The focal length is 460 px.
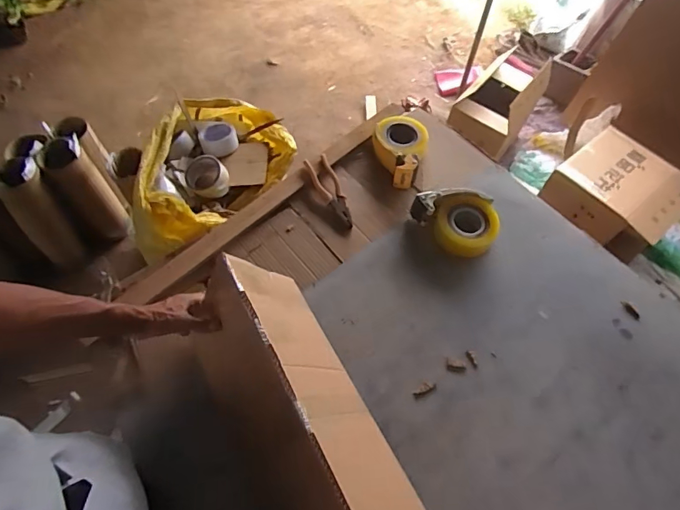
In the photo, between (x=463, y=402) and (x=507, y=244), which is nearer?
(x=463, y=402)

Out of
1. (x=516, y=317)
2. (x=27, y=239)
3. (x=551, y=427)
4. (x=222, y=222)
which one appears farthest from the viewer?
(x=27, y=239)

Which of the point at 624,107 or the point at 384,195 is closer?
the point at 384,195

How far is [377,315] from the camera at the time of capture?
34.07 inches

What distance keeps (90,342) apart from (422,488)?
24.03 inches

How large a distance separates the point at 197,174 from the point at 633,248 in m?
1.740

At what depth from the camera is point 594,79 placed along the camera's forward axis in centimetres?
219.6

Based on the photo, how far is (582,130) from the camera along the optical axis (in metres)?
2.063

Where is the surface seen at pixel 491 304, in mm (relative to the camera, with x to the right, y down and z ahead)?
(293, 95, 889)

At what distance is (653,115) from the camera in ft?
6.809

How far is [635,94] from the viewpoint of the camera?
2.105 meters

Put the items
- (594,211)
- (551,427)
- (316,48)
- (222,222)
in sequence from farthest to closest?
(316,48) > (594,211) > (222,222) > (551,427)

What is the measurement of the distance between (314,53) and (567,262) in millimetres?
2058

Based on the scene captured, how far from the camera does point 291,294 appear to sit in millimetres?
822

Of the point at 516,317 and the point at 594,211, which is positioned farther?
the point at 594,211

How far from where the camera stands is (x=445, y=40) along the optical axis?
101.08 inches

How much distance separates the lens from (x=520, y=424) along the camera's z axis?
76.4cm

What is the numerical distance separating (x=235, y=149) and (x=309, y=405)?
0.727m

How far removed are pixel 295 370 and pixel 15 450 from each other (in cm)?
34.5

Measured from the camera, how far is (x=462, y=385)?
0.801 metres

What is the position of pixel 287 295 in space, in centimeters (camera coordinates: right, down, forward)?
(-9.1, 7.0, 80.4)

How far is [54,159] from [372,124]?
3.298 feet

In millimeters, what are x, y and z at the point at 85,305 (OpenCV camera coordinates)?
(-324, 64, 585)
